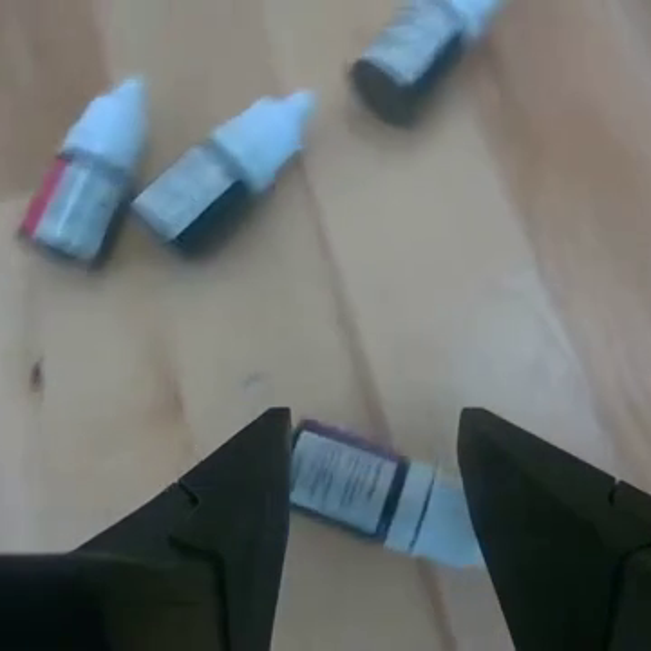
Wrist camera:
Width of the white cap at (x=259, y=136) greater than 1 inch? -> No.
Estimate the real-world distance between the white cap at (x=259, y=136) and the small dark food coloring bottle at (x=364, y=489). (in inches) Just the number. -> 3.1
